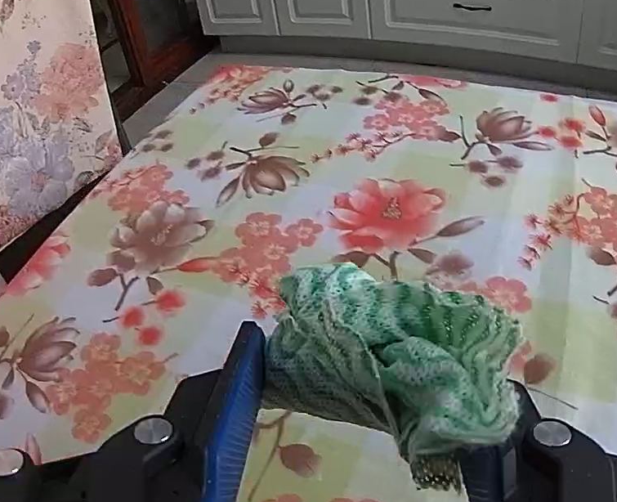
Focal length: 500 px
Is the distance from the camera to the point at (543, 306) greater than the distance to the point at (273, 233)?
(A) Yes
(B) No
(B) No
I'm checking: the floral cloth located at (589, 230) further than 20 cm from the camera?
(A) Yes
(B) No
(A) Yes
the depth at the point at (573, 209)?
(A) 31 cm
(B) 46 cm
(C) 68 cm
(D) 20 cm
(A) 31 cm
Q: distance between the point at (573, 209) and the floral cloth located at (589, 230)?
(A) 2 cm
(B) 1 cm
(A) 2 cm
Which is nearer to the camera, would you say: the point at (237, 1) or the point at (294, 92)?
(A) the point at (237, 1)
(B) the point at (294, 92)
(B) the point at (294, 92)
Please report the distance between the lens and the point at (71, 315).
(A) 20 cm
(B) 32 cm
(B) 32 cm
